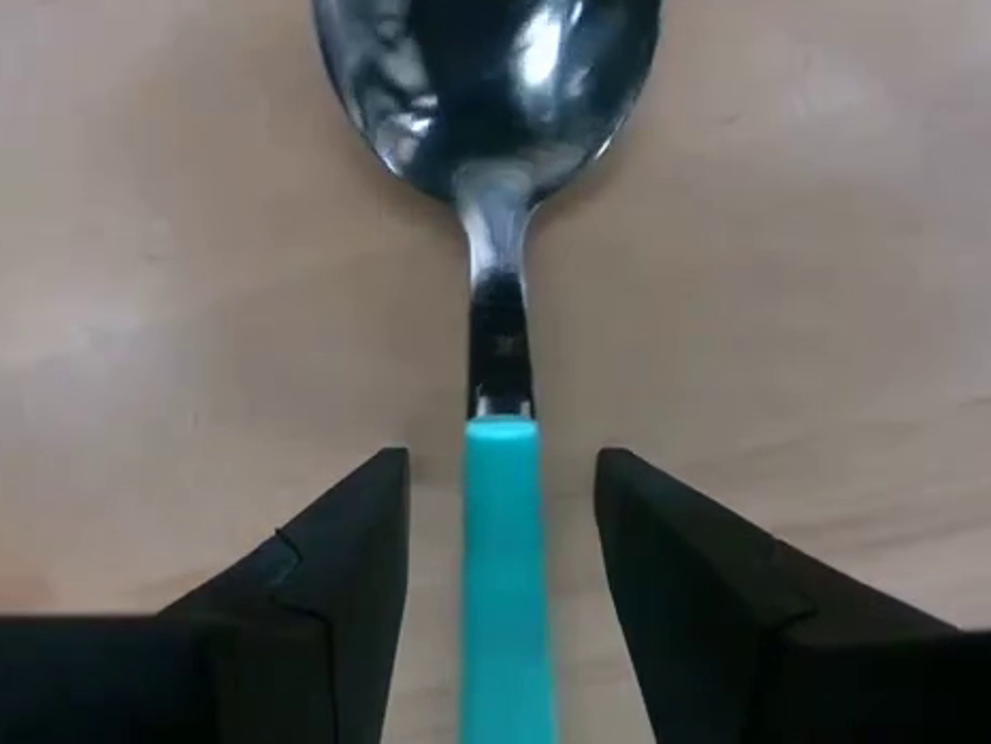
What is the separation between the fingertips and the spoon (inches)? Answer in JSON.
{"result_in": 2.5}
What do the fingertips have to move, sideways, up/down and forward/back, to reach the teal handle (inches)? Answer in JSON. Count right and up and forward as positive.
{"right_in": -0.1, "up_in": -0.3, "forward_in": -0.7}
